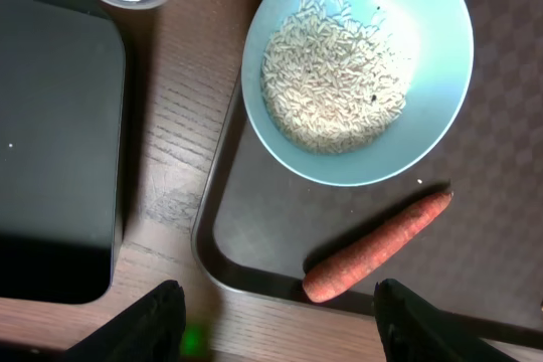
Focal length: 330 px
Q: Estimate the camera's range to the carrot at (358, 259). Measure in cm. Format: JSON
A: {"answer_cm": 24.2}
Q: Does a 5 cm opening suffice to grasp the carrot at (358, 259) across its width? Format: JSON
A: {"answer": true}
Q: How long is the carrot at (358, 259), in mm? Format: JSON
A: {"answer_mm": 126}
